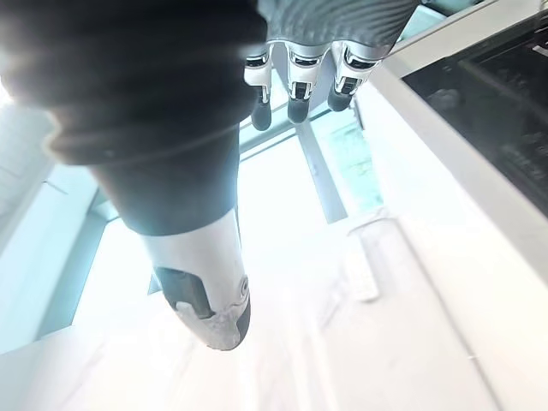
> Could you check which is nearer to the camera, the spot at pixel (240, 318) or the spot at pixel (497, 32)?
It's the spot at pixel (240, 318).
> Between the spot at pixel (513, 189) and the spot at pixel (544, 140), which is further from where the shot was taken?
Farther: the spot at pixel (544, 140)
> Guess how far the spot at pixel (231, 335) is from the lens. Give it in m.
0.080 m.
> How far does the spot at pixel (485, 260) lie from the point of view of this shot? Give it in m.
Roughly 0.308 m.
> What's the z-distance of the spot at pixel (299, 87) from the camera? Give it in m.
About 0.153 m from the camera.
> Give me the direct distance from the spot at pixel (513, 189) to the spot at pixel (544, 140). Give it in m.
0.135 m or so.
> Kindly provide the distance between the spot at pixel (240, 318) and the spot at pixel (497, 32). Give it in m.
0.774 m
